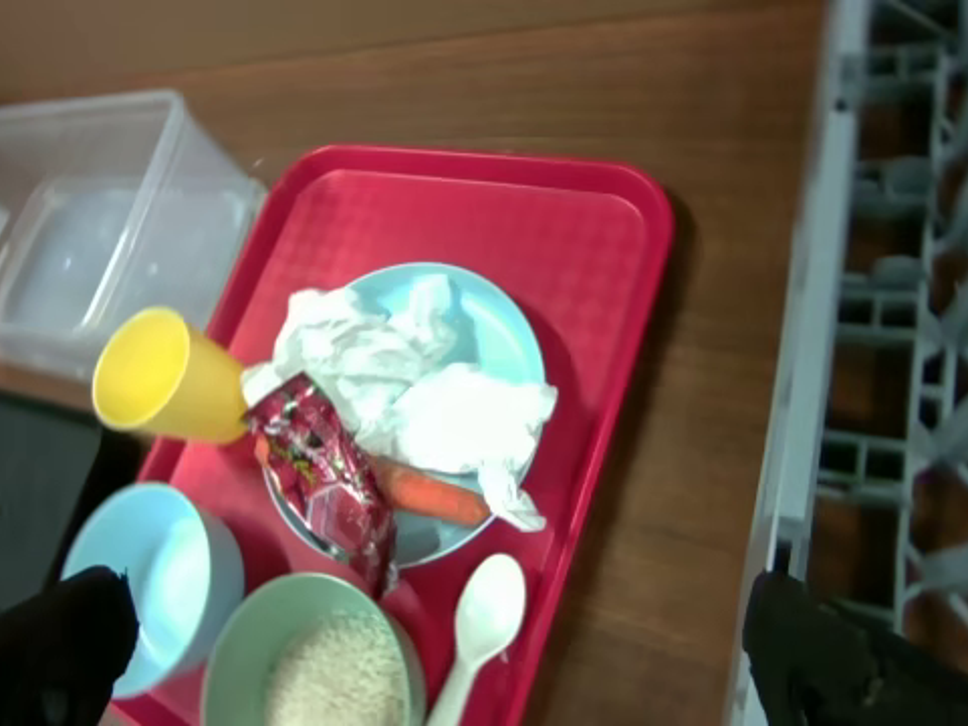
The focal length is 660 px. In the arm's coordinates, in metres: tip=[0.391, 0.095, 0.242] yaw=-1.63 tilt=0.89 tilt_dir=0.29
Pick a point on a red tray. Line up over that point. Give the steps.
Red tray: pixel (555, 224)
Going straight down, the gripper lands at: (638, 624)
Gap right in the picture ≈ -0.026 m
Gap up in the picture ≈ 0.230 m
Picture right, in the arm's axes = (cos(yaw), sin(yaw)) = (cos(-1.63), sin(-1.63)) = (-0.059, -0.998)
Picture up, in the arm's axes = (-sin(yaw), cos(yaw)) = (0.998, -0.059)
Move = gap right × picture right + gap up × picture up = -0.026 × (-0.059, -0.998) + 0.230 × (0.998, -0.059) = (0.231, 0.012) m
Target = tip + move = (0.391, 0.095) + (0.231, 0.012) = (0.622, 0.107) m
Distance to move = √(0.231² + 0.012²) = 0.231 m
Lined up before moving (within 0.02 m)? 0.231 ≥ 0.02, so no
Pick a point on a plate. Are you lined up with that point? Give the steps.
Plate: pixel (497, 343)
Going straight down, the gripper lands at: (638, 624)
Gap right in the picture ≈ -0.063 m
Gap up in the picture ≈ 0.153 m
Picture right, in the arm's axes = (cos(yaw), sin(yaw)) = (cos(-1.63), sin(-1.63)) = (-0.059, -0.998)
Picture up, in the arm's axes = (-sin(yaw), cos(yaw)) = (0.998, -0.059)
Move = gap right × picture right + gap up × picture up = -0.063 × (-0.059, -0.998) + 0.153 × (0.998, -0.059) = (0.156, 0.054) m
Target = tip + move = (0.391, 0.095) + (0.156, 0.054) = (0.547, 0.149) m
Distance to move = √(0.156² + 0.054²) = 0.165 m
Lined up (within 0.02 m)? 0.165 ≥ 0.02, so no
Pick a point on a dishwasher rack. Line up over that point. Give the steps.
Dishwasher rack: pixel (906, 47)
Going straight down, the gripper lands at: (638, 624)
Gap right in the picture ≈ 0.166 m
Gap up in the picture ≈ 0.277 m
Picture right, in the arm's axes = (cos(yaw), sin(yaw)) = (cos(-1.63), sin(-1.63)) = (-0.059, -0.998)
Picture up, in the arm's axes = (-sin(yaw), cos(yaw)) = (0.998, -0.059)
Move = gap right × picture right + gap up × picture up = 0.166 × (-0.059, -0.998) + 0.277 × (0.998, -0.059) = (0.267, -0.182) m
Target = tip + move = (0.391, 0.095) + (0.267, -0.182) = (0.658, -0.087) m
Distance to move = √(0.267² + (-0.182)²) = 0.323 m
Lined up before moving (within 0.02 m)? 0.323 ≥ 0.02, so no
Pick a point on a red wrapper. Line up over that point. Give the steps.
Red wrapper: pixel (317, 464)
Going straight down, the gripper lands at: (638, 624)
Gap right in the picture ≈ -0.160 m
Gap up in the picture ≈ 0.083 m
Picture right, in the arm's axes = (cos(yaw), sin(yaw)) = (cos(-1.63), sin(-1.63)) = (-0.059, -0.998)
Picture up, in the arm's axes = (-sin(yaw), cos(yaw)) = (0.998, -0.059)
Move = gap right × picture right + gap up × picture up = -0.160 × (-0.059, -0.998) + 0.083 × (0.998, -0.059) = (0.092, 0.155) m
Target = tip + move = (0.391, 0.095) + (0.092, 0.155) = (0.483, 0.250) m
Distance to move = √(0.092² + 0.155²) = 0.180 m
Lined up before moving (within 0.02 m)? 0.180 ≥ 0.02, so no
